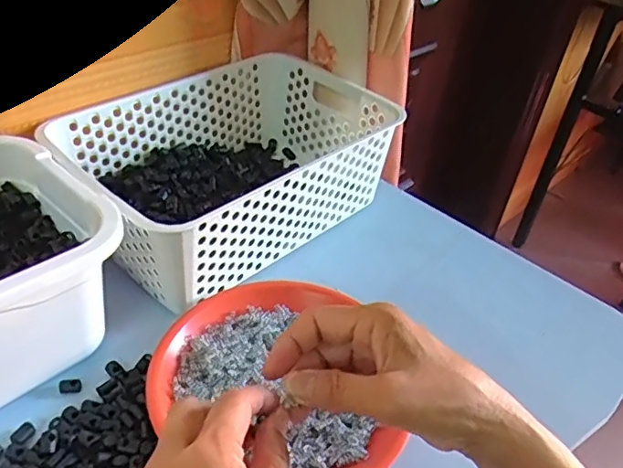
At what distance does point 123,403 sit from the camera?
0.417m

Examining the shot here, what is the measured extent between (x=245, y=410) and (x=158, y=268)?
0.690ft

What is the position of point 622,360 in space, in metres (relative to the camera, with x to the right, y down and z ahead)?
(0.290, 0.118, 0.530)

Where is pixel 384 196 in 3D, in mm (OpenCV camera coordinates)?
(85, -43, 665)

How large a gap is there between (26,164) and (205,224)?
0.164 metres

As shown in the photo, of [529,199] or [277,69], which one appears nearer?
[277,69]

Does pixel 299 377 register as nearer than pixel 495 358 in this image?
Yes

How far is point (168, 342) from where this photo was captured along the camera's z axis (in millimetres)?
450

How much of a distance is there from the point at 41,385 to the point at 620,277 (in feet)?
5.052

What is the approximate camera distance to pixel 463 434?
0.983 ft

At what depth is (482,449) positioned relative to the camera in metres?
0.308

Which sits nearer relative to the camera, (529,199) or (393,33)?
(393,33)

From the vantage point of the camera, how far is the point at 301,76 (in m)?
0.655

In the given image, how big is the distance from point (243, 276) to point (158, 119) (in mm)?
196

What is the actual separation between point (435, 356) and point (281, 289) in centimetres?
21.6

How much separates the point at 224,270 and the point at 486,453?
26.6cm

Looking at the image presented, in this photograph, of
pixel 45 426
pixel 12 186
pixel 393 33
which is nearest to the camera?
pixel 45 426

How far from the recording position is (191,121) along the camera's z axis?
61.8cm

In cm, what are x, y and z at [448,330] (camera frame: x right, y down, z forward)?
(15.8, 11.1, 65.3)

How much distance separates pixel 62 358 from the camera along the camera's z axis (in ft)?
1.392

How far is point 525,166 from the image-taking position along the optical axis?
1.550m

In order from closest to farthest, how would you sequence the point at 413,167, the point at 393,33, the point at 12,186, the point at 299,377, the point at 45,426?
the point at 299,377 < the point at 45,426 < the point at 12,186 < the point at 393,33 < the point at 413,167

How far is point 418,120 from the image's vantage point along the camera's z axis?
4.754 ft
